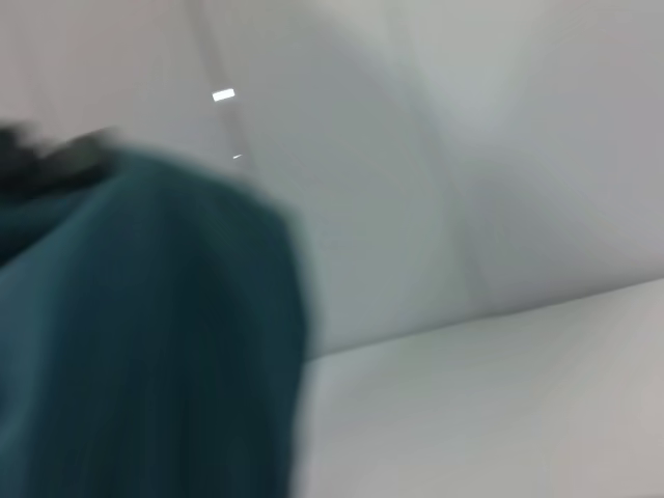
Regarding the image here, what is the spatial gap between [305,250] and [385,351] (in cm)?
21.5

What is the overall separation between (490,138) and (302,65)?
12.18 inches

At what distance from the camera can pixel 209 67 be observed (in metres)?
1.029

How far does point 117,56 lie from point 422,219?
0.586m

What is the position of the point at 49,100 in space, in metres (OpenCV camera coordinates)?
(-0.516, -0.270, 1.135)

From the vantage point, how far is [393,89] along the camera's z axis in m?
0.934

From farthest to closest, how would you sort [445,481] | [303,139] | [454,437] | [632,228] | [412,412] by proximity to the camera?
[303,139], [632,228], [412,412], [454,437], [445,481]

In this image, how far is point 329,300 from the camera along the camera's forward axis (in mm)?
1066

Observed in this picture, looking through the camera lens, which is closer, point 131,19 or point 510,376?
point 510,376

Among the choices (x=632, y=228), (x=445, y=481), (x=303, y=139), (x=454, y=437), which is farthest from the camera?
(x=303, y=139)

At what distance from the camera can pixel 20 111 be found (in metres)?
1.160

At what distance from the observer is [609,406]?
0.563m

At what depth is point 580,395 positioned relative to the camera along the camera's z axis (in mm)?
613

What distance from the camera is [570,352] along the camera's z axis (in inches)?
29.66

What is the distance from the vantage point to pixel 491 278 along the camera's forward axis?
0.963 meters

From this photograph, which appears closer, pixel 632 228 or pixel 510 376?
pixel 510 376

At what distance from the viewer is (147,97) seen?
1082 mm

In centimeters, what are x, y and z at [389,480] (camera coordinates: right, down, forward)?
(4.7, 21.0, 57.9)

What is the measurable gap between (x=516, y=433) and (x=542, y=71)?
0.499 metres

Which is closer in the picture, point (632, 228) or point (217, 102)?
point (632, 228)

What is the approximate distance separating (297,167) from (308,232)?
0.109 m

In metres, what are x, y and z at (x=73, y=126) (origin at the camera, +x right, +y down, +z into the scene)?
(-0.472, -0.224, 1.132)

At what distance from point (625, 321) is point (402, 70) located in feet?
1.506
